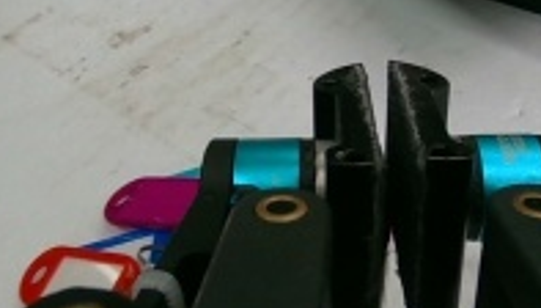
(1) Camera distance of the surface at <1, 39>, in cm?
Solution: about 32.6 cm
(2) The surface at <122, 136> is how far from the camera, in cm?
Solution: about 24.2 cm
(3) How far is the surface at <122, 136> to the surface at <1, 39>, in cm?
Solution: about 12.9 cm
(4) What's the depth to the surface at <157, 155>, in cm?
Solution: about 22.8 cm
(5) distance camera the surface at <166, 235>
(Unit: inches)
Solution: about 7.4 in
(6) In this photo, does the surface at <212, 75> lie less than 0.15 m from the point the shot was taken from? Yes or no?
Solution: no
